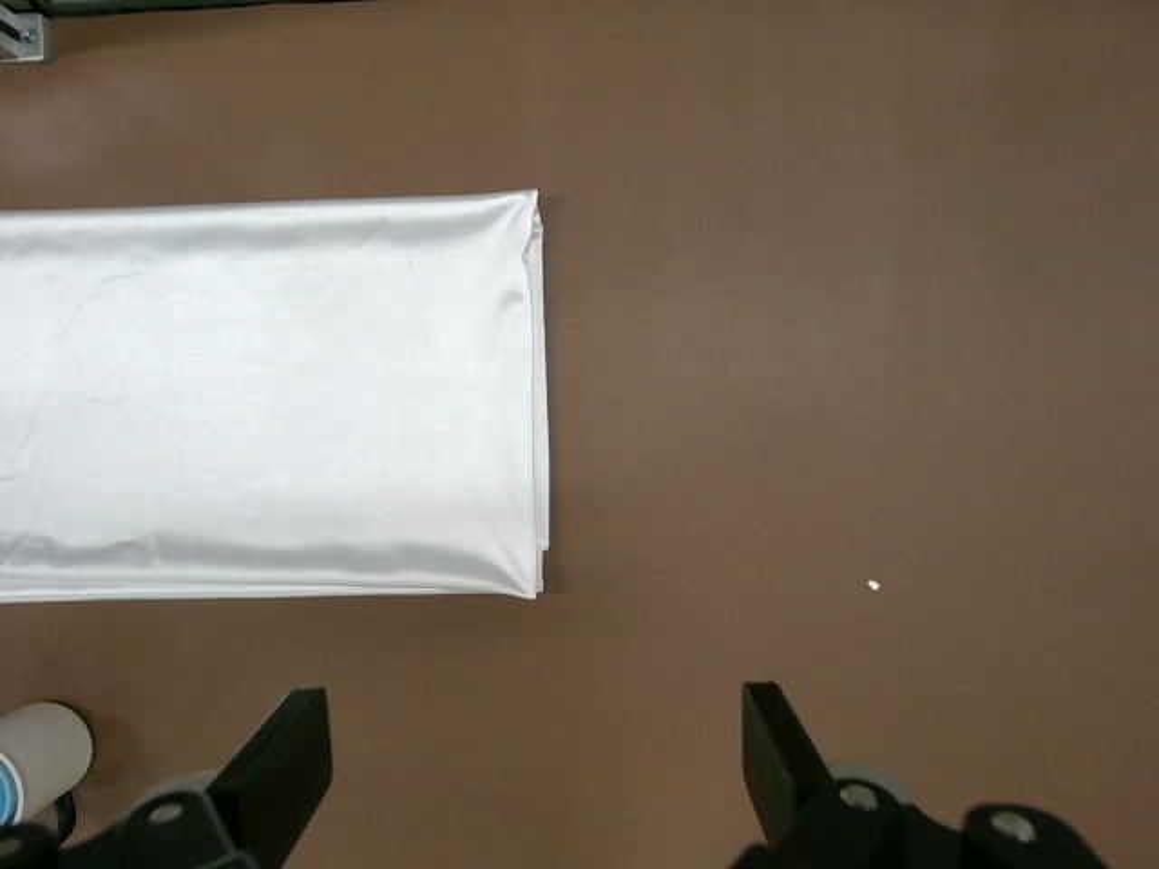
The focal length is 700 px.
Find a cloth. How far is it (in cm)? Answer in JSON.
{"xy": [279, 399], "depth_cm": 61.9}
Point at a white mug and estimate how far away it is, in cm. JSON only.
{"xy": [46, 741], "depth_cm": 59.3}
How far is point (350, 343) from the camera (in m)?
0.613
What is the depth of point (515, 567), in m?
0.604
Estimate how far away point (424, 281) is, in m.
0.606
